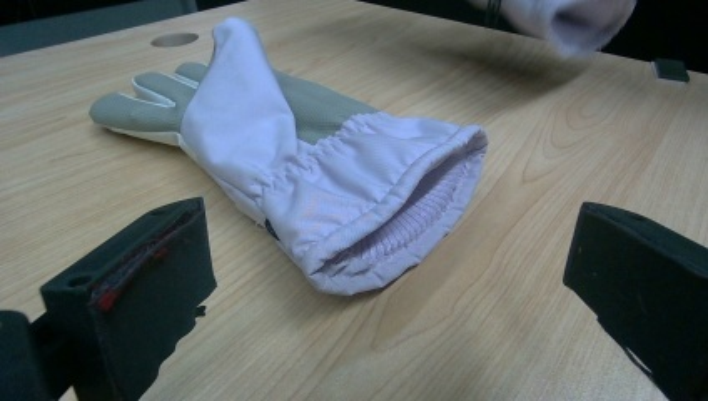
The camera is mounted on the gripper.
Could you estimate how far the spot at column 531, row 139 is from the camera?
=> 235 millimetres
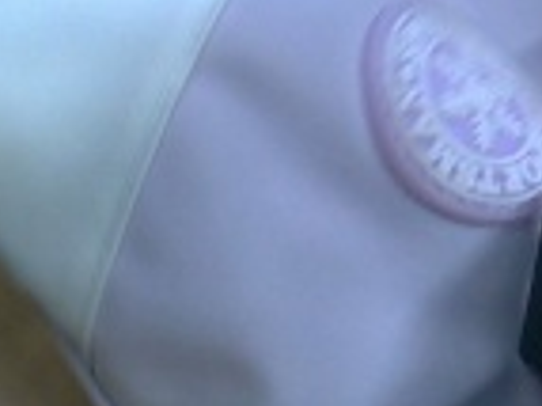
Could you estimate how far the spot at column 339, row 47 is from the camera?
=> 88 millimetres
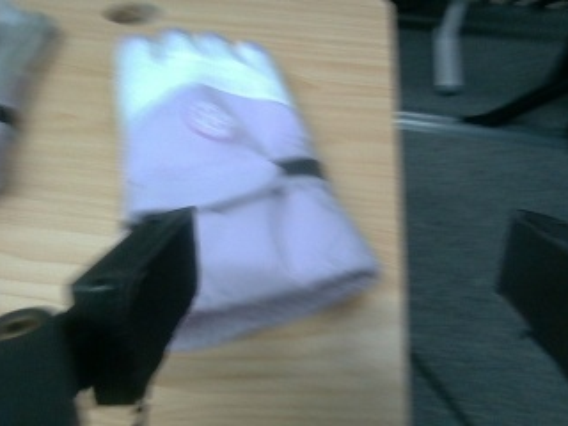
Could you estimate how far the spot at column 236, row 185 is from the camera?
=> 181 millimetres
